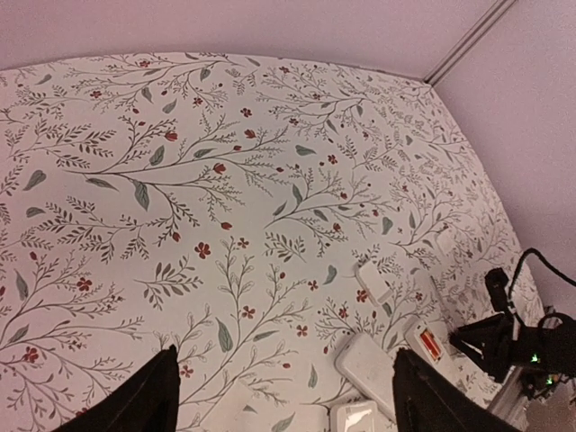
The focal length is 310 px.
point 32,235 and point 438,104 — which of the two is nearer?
point 32,235

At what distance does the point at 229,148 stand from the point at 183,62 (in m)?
0.176

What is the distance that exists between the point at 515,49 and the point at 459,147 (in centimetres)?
31.9

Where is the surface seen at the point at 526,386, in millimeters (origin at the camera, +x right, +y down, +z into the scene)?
(477, 344, 408)

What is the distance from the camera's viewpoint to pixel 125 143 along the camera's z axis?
12.74 inches

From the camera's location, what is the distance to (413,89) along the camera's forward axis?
684 mm

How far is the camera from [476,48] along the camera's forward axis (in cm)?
64.5

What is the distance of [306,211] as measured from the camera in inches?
15.10

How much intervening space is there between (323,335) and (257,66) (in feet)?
1.384

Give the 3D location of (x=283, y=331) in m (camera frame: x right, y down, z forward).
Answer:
(-0.003, 0.125, 0.305)

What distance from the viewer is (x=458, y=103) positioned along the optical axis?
739 mm

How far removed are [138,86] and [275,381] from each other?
40.1cm

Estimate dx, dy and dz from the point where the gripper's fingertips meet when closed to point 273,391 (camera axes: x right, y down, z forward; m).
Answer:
(-0.013, 0.127, 0.179)

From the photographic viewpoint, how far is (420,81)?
30.99 inches

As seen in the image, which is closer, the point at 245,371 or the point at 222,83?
the point at 245,371

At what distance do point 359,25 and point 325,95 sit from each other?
0.589 ft

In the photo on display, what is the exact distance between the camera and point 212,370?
260mm

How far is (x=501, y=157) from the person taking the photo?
0.658 m

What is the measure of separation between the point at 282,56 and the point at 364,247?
38.4 cm

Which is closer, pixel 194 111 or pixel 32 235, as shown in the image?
pixel 32 235

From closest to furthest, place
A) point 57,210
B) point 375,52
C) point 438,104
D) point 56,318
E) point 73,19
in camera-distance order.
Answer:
1. point 56,318
2. point 57,210
3. point 73,19
4. point 375,52
5. point 438,104

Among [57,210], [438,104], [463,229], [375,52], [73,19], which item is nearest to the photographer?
[57,210]

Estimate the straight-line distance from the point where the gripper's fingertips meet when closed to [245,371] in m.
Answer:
0.210

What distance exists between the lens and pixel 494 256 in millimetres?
529

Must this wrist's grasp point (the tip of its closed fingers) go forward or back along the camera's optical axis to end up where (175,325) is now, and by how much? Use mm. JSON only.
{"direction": "forward", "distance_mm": 172}

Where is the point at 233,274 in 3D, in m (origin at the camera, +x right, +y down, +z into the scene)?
(-0.054, 0.065, 0.312)

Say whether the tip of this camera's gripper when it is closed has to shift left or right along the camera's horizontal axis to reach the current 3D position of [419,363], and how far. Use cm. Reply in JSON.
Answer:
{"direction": "right", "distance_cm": 4.0}
